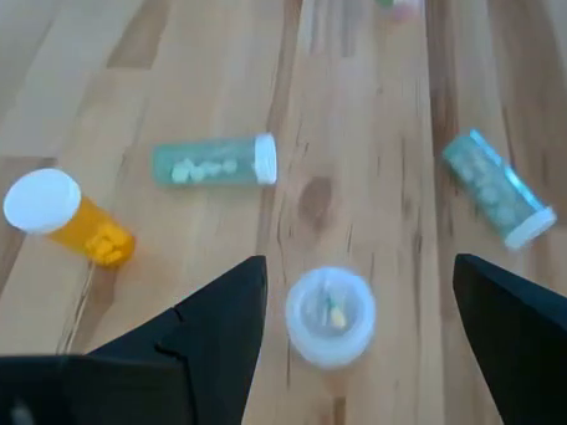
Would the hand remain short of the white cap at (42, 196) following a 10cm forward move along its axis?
No.

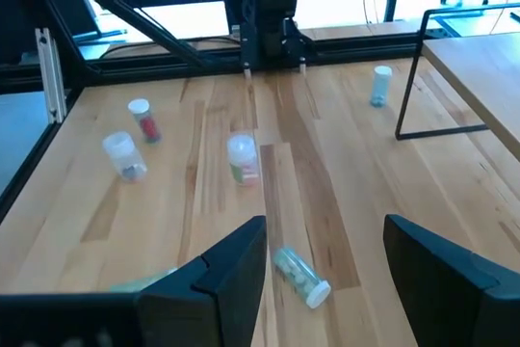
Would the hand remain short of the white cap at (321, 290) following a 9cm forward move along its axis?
Yes.

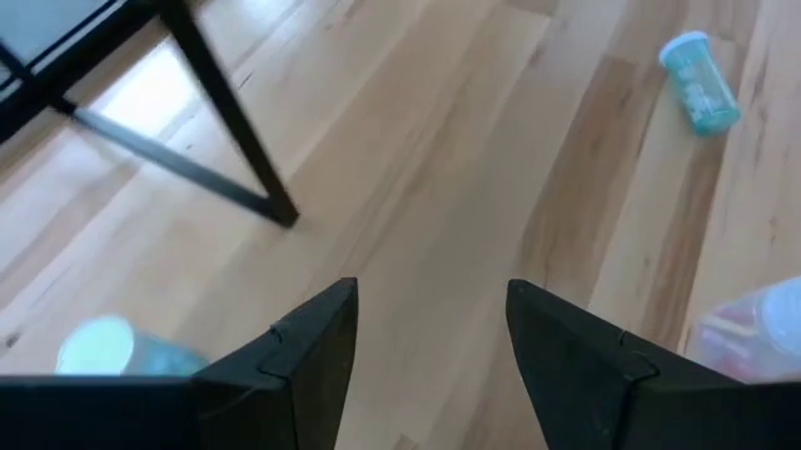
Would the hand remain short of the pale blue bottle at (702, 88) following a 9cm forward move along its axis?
Yes.

